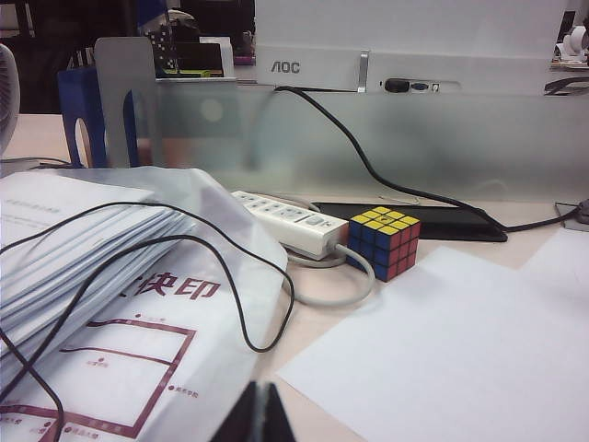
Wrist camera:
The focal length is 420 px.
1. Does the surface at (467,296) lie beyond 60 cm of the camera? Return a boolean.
False
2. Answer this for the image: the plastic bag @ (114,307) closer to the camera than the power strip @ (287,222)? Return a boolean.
True
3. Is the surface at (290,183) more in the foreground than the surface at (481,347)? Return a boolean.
False
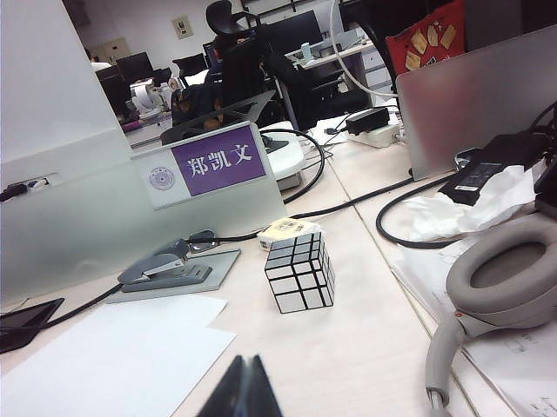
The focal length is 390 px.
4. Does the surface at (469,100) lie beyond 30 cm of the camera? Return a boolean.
True
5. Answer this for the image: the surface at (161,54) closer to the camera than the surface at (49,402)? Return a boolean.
False
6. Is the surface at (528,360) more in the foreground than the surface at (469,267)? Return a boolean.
True
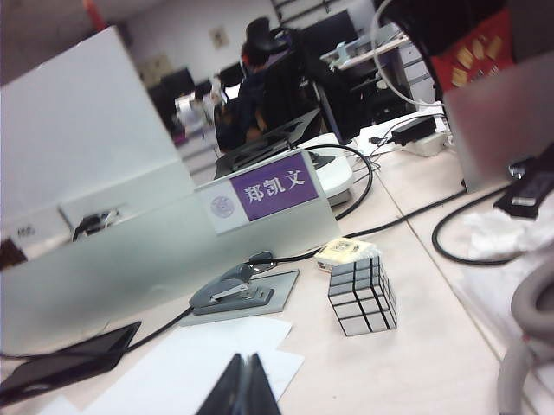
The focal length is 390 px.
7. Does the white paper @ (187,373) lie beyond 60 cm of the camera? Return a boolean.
False
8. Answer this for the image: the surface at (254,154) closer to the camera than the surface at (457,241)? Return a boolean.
False
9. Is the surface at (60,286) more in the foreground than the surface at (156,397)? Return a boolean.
False
